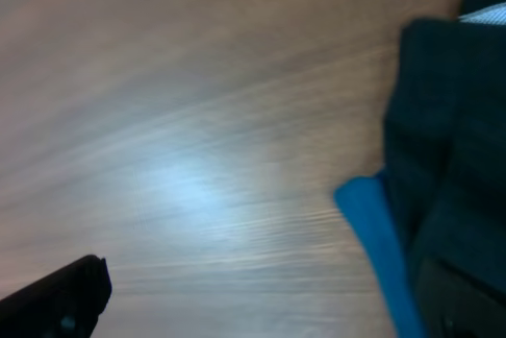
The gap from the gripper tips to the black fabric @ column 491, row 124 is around 17.5 cm.
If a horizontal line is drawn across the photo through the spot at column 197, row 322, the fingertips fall above it.
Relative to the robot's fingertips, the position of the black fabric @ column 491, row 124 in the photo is higher.
